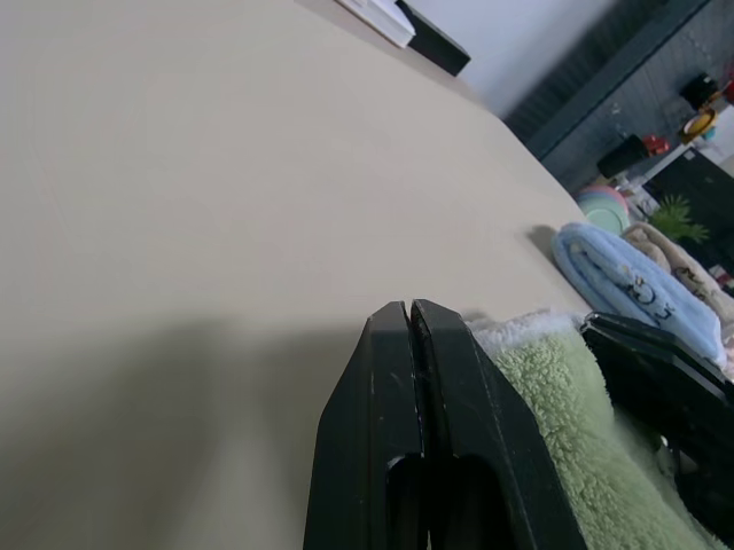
90 cm — is point column 658, row 324 closer than that to the camera? Yes or no?
Answer: yes
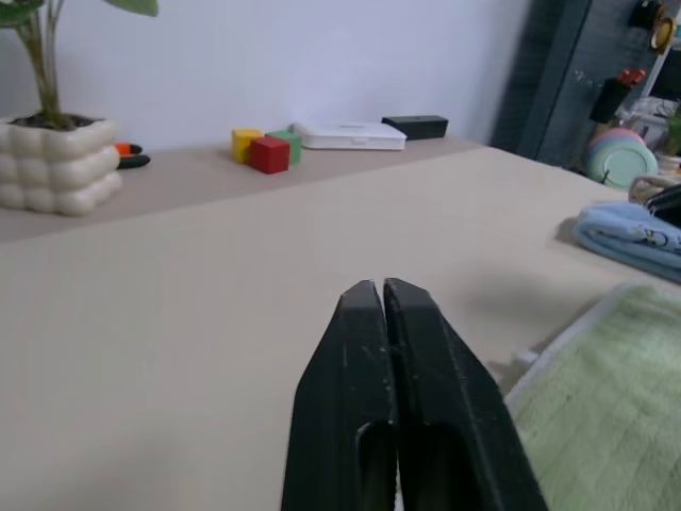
5 cm — is point column 429, row 322 closer than that to the camera? Yes or no?
Answer: no
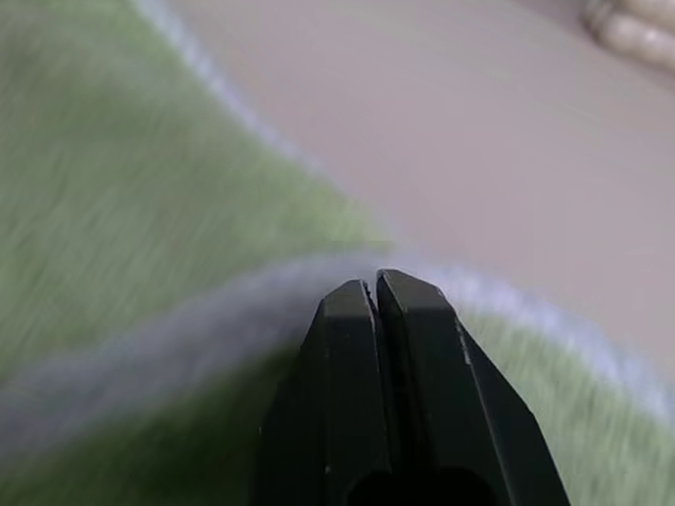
10 cm — is point column 123, row 2 closer than that to the camera? Yes or no?
Answer: no
